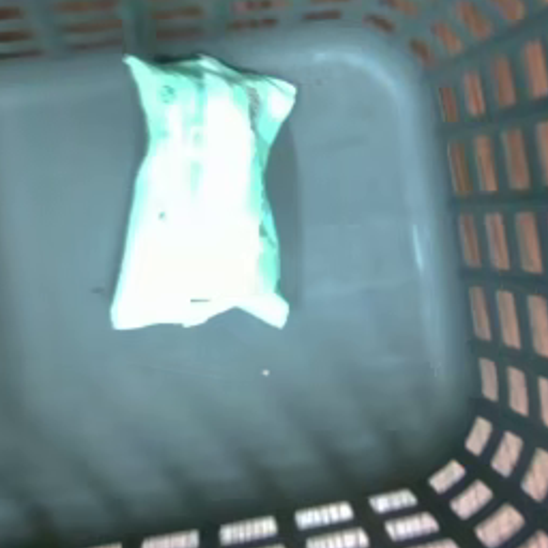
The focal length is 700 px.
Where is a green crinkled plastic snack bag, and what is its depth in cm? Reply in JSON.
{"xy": [204, 255], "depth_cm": 31.4}
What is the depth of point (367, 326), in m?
0.35
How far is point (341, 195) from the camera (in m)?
0.36
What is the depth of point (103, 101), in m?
0.35
